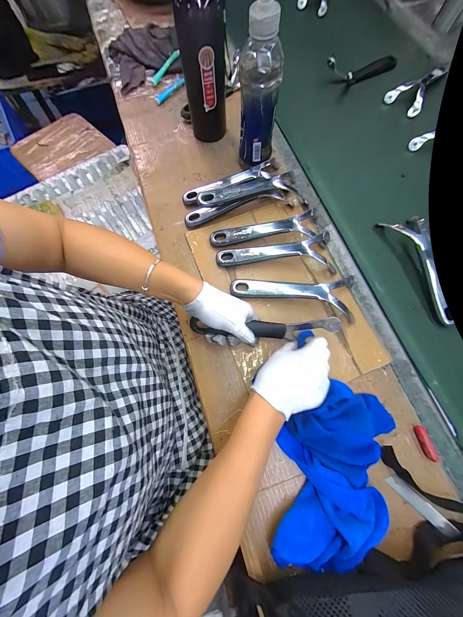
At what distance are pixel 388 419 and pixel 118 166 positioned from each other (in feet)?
3.086

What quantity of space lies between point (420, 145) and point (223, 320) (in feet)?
2.021

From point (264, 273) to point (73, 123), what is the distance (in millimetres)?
982

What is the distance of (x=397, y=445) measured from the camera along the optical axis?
336mm

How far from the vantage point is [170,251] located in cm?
44.4

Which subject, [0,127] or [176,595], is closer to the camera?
[176,595]

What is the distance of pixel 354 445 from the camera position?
0.997 ft

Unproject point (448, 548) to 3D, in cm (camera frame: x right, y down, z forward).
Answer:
(29.1, 32.3, 29.4)

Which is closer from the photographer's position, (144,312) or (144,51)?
(144,312)

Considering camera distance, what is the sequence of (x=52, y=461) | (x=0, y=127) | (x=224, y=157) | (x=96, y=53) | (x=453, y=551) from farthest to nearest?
(x=0, y=127), (x=96, y=53), (x=224, y=157), (x=453, y=551), (x=52, y=461)

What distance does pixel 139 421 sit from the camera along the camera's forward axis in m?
0.213

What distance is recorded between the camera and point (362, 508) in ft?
0.926

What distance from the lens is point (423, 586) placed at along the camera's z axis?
243 mm

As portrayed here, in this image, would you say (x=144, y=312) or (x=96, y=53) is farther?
(x=96, y=53)

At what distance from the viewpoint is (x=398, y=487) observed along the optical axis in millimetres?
317

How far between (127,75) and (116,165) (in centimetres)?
21.8

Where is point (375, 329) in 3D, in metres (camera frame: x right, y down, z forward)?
(0.252, 0.037, 0.383)

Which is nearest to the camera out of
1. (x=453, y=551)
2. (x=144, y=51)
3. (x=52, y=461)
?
(x=52, y=461)

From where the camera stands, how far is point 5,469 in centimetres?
12.6

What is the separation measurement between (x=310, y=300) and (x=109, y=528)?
0.377 meters

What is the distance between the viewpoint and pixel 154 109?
546 mm

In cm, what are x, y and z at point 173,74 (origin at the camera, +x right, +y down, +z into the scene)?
(-15.2, -61.5, 57.4)

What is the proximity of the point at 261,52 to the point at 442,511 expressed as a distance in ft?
2.308
